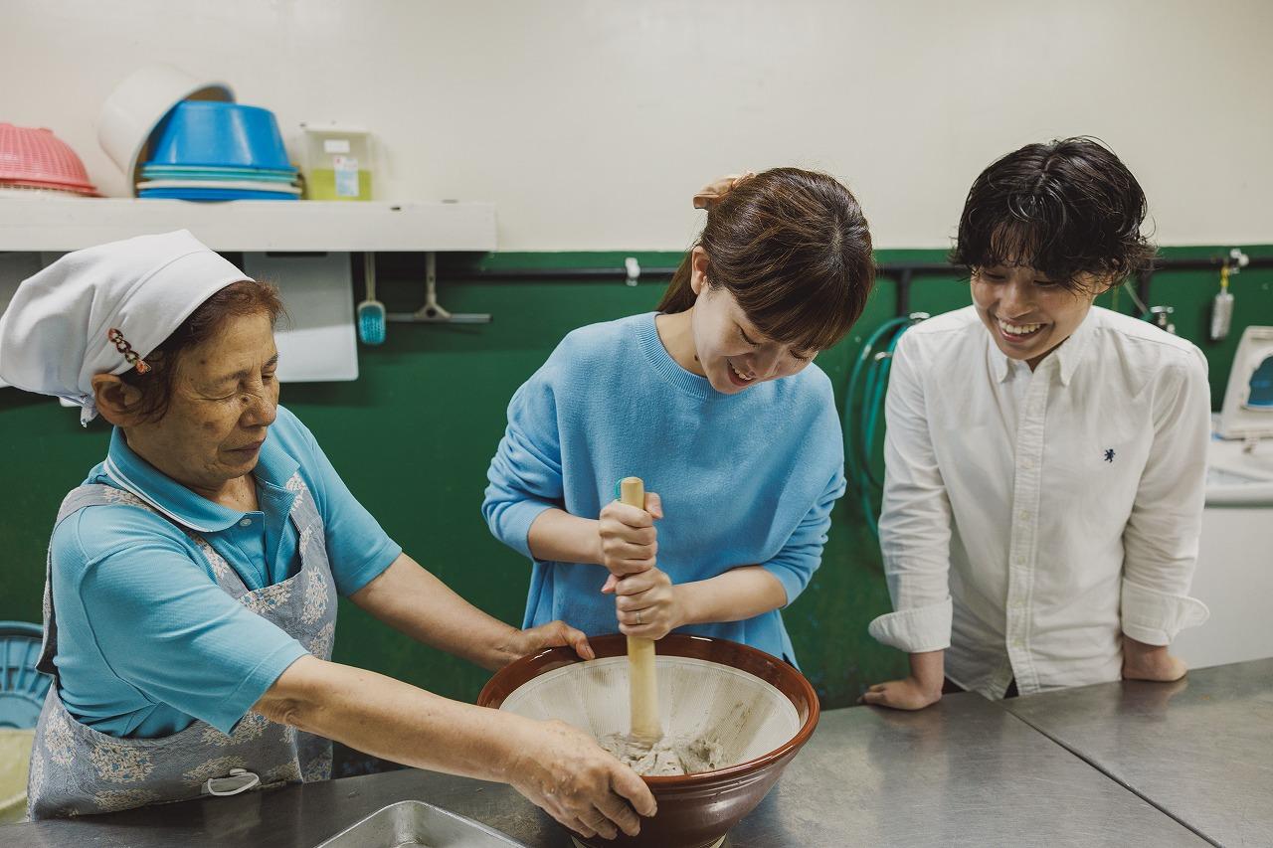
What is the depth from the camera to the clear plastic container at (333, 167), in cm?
223.4
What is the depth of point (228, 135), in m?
2.02
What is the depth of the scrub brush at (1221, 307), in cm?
301.8
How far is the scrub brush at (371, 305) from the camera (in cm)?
232.6
